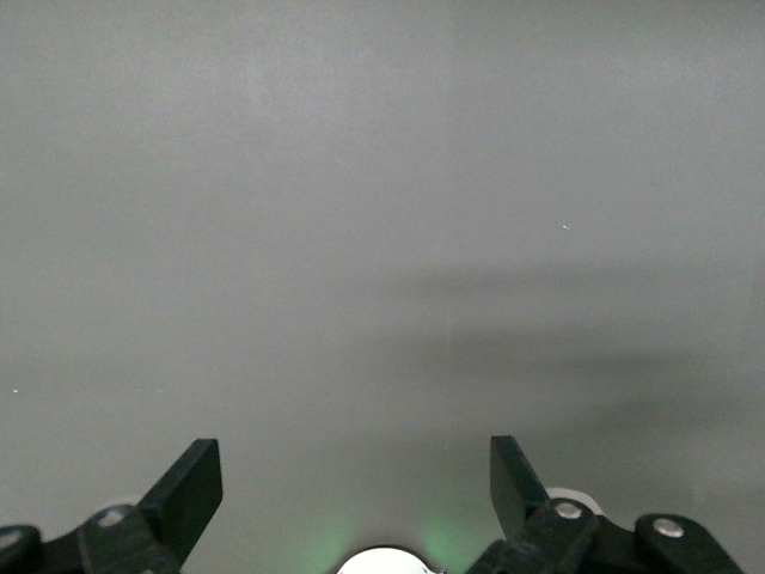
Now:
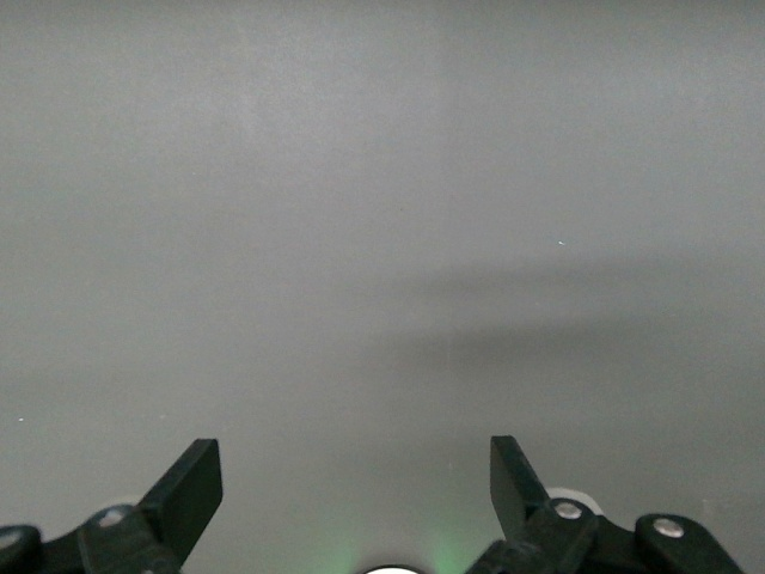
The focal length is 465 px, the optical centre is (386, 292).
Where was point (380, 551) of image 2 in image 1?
[375, 534]
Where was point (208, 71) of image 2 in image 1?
[216, 39]
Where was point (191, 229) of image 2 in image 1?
[194, 201]
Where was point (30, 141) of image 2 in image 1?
[29, 106]
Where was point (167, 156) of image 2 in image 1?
[171, 125]
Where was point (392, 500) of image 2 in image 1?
[388, 482]
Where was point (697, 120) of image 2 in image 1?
[705, 106]
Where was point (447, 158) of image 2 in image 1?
[455, 137]
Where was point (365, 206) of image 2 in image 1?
[371, 183]
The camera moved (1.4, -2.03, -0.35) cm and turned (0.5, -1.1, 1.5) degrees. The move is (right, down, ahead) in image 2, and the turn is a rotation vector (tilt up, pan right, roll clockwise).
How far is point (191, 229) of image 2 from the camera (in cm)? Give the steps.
Match in image 1: (194, 201)
Lens distortion: small
Corrected for the turn = (194, 201) rotated by (-0.5, 1.1, -1.5) degrees = (202, 211)
Disparity in y = 211 − 229 = -18 px
Pixels from centre = 211 − 292 = -81 px
Depth = (focal length × move down − pixels from centre × move ahead) / disparity = (465 × (-2.03) − (-81) × (-0.35)) / (-18) = (-943.95 − 28.35) / (-18) = -972.3 / (-18) = 54.0 cm
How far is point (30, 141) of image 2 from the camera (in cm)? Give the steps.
Match in image 1: (29, 106)
Lens distortion: small
Corrected for the turn = (29, 106) rotated by (-0.5, 1.1, -1.5) degrees = (40, 122)
Disparity in y = 122 − 141 = -19 px
Pixels from centre = 122 − 292 = -170 px
Depth = (focal length × move down − pixels from centre × move ahead) / disparity = (465 × (-2.03) − (-170) × (-0.35)) / (-19) = (-943.95 − 59.5) / (-19) = -1003.45 / (-19) = 52.8 cm
